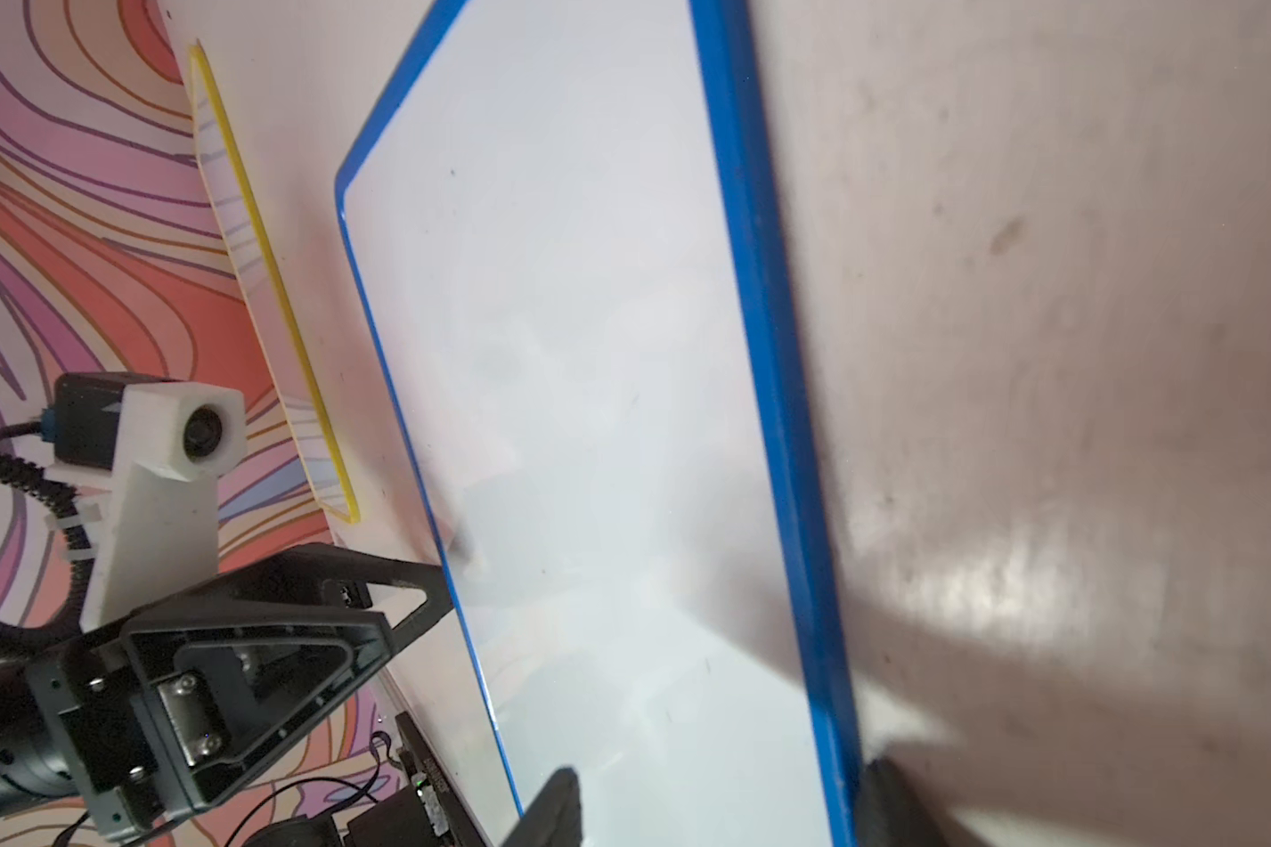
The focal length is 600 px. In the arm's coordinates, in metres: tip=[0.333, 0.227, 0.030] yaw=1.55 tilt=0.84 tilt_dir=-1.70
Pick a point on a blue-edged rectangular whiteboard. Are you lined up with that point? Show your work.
Blue-edged rectangular whiteboard: pixel (560, 200)
Going straight down, the gripper lands at: (809, 735)
Gap right in the image ≈ -0.059 m
Gap up in the image ≈ 0.083 m
Image right, in the arm's axes = (cos(yaw), sin(yaw)) = (cos(1.55), sin(1.55)) = (0.021, 1.000)
Image up, in the arm's axes = (-sin(yaw), cos(yaw)) = (-1.000, 0.021)
Move = gap right * image right + gap up * image up = -0.059 * (0.021, 1.000) + 0.083 * (-1.000, 0.021) = (-0.084, -0.057) m
New position = tip + move = (0.333, 0.227) + (-0.084, -0.057) = (0.249, 0.170) m
Length of the move = sqrt((-0.084)^2 + (-0.057)^2) = 0.102 m
Lined up (within 0.02 m)? 0.102 >= 0.02, so no
